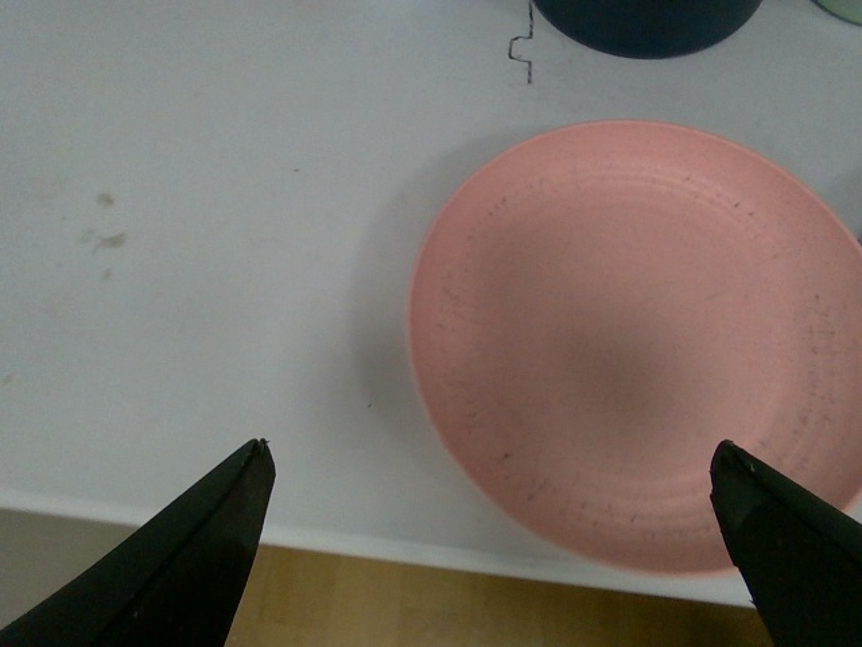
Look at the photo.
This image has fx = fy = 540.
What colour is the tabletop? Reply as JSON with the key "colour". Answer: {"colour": "white"}
what's the forward distance to the pink plate near x=641, y=344 from the fingertips along the gripper's pointing direction
[millimetres] Leave out the unit. Answer: 153
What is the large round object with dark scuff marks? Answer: It is a plate.
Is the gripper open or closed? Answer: It is open.
How much do the fingers need to go left or right to get in line with the pink plate near x=641, y=344 (millimetres)? Leave out the unit. Positive means right. Answer: +98
